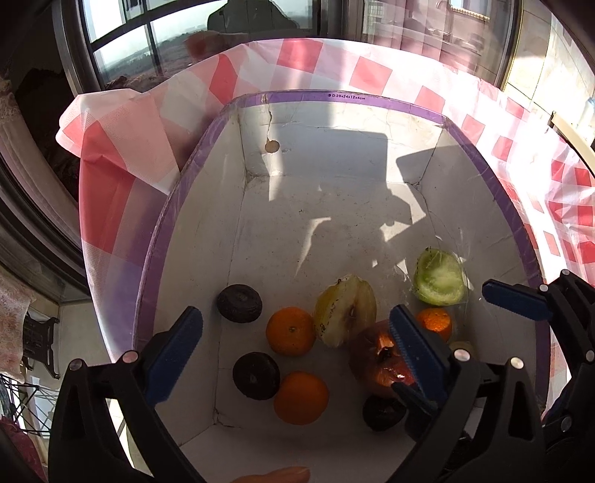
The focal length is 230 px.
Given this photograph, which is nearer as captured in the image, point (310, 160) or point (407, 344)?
point (407, 344)

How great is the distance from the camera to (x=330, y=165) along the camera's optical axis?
276 millimetres

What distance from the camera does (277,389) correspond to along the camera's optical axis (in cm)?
15.0

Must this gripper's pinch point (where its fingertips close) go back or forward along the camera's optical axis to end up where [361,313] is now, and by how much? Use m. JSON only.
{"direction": "forward", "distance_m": 0.047}

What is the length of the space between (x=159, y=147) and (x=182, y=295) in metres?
0.097

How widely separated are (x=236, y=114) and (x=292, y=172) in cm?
11.1

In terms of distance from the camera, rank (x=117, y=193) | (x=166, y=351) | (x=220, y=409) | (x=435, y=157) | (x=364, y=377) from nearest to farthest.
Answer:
(x=166, y=351) < (x=117, y=193) < (x=364, y=377) < (x=220, y=409) < (x=435, y=157)

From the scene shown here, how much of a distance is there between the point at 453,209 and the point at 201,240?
0.254 meters

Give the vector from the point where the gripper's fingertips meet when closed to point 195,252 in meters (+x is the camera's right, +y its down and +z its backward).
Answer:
(-0.073, -0.029, -0.025)

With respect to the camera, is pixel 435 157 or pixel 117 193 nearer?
pixel 117 193

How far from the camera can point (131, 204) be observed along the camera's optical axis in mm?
109

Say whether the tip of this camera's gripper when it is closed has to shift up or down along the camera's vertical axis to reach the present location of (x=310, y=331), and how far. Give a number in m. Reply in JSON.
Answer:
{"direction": "down", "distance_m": 0.033}

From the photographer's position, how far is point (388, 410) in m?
0.134

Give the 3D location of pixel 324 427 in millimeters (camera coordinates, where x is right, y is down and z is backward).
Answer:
(24, 155, -147)

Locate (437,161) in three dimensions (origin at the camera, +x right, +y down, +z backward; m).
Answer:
(0.172, -0.102, -0.228)

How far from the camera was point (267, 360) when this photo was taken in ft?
0.529

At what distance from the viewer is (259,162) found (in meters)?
0.271

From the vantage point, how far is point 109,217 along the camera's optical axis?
9.3cm

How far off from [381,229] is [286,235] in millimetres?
109

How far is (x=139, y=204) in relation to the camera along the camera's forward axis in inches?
4.51

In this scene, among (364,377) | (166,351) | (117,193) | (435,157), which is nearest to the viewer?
(166,351)

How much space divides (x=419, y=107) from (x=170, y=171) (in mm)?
250

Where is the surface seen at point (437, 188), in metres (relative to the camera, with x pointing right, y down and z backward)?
(0.173, -0.069, -0.238)

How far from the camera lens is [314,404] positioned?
0.437 ft

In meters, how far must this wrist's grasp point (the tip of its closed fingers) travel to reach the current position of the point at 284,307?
0.081

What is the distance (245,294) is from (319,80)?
30.9cm
